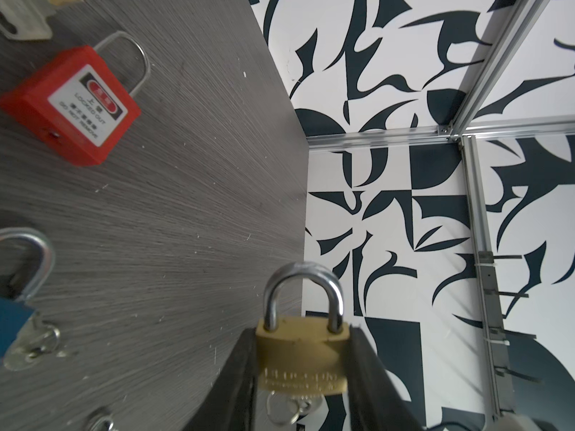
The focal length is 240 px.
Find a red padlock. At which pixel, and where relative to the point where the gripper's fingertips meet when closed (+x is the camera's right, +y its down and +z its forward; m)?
(69,108), offset (-0.111, -0.096, 0.026)

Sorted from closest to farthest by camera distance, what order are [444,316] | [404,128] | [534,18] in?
1. [534,18]
2. [444,316]
3. [404,128]

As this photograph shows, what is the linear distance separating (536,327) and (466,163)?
388 mm

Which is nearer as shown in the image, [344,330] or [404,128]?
[344,330]

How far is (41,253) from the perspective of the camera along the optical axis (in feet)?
0.412

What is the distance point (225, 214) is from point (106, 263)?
14.1 centimetres

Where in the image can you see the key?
[288,407]

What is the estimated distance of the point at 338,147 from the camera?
29.67 inches

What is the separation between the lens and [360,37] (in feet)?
1.430

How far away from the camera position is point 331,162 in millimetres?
758

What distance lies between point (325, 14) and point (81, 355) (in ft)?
1.661

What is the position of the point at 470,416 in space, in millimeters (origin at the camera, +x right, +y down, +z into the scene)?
(405, 414, 527)

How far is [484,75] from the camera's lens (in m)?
0.455

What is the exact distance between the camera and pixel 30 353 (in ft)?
0.414

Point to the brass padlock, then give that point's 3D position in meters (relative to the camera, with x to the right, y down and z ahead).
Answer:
(301, 360), at (0.005, 0.048, 0.088)

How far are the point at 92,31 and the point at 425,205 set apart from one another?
2.319 feet

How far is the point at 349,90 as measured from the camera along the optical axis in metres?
0.564

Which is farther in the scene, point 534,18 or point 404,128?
point 404,128

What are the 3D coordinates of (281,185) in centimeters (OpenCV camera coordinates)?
(-1.0, -5.7, 48.0)

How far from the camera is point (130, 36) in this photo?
0.557 feet

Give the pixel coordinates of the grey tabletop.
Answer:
(177, 187)
